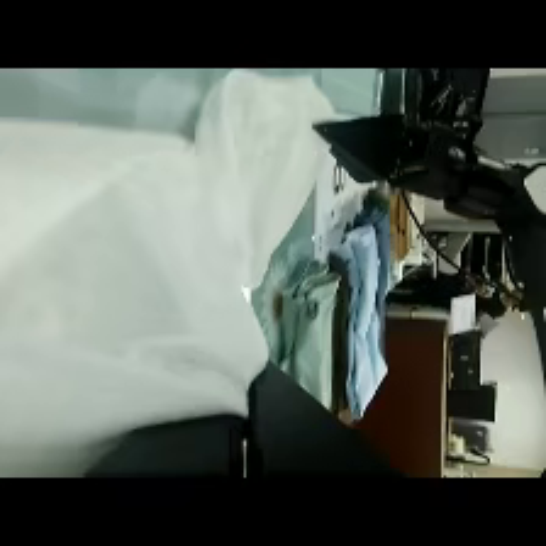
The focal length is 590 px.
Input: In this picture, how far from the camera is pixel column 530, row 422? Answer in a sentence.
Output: The estimated depth of pixel column 530, row 422 from the camera is 5.59m.
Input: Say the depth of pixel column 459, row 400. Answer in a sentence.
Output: The camera depth at pixel column 459, row 400 is 5.83m.
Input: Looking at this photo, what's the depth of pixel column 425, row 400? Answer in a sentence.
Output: Along the camera's viewing axis, pixel column 425, row 400 is 5.40m out.
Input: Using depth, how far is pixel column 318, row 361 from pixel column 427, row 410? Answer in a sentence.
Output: The distance of pixel column 318, row 361 from pixel column 427, row 410 is about 4.93m.
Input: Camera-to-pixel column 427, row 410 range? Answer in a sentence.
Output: Looking through the camera, pixel column 427, row 410 is about 5.39m away.
